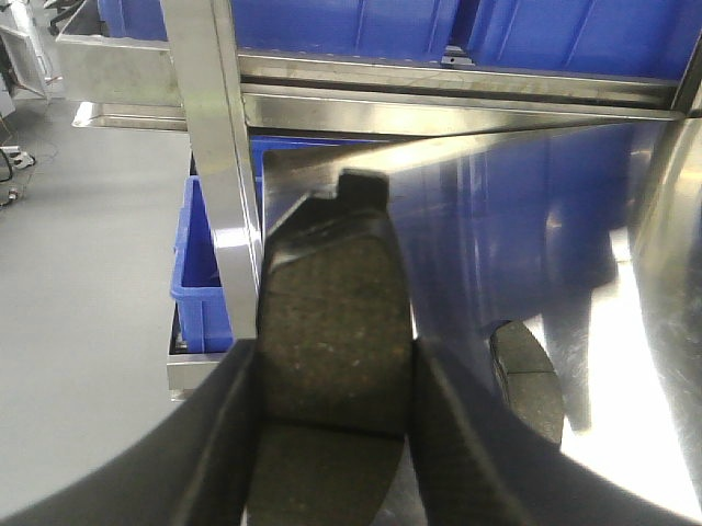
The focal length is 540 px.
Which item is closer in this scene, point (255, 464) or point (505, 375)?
point (255, 464)

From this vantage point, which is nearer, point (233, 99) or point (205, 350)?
point (233, 99)

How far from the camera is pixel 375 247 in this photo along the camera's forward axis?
10.3 centimetres

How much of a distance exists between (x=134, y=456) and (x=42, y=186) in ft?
7.114

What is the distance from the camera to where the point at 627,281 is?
459mm

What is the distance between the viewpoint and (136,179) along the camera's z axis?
200.8 cm

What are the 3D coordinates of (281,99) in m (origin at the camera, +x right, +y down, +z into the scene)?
(-0.064, -0.159, 0.609)

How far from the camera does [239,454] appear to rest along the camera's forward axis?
92mm

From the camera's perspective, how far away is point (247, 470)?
3.98 inches

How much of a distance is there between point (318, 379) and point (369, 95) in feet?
1.863

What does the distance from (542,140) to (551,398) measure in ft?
1.260

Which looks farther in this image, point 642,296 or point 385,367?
point 642,296

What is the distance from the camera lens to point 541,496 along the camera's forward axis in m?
0.063

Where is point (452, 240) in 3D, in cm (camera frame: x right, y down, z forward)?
(10.7, 0.1, 50.7)

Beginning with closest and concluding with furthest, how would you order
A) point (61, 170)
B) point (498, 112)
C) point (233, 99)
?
point (233, 99)
point (498, 112)
point (61, 170)

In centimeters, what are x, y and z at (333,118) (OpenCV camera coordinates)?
(-0.5, -14.2, 63.3)

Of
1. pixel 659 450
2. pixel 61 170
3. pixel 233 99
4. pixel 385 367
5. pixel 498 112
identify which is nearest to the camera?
pixel 385 367

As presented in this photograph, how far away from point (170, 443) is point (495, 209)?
1.658 ft

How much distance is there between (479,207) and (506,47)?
0.287 metres

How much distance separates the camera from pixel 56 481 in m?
1.149

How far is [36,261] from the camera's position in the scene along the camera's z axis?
1657 mm

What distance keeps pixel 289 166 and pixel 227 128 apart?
0.080 meters

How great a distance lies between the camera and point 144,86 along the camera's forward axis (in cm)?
61.2
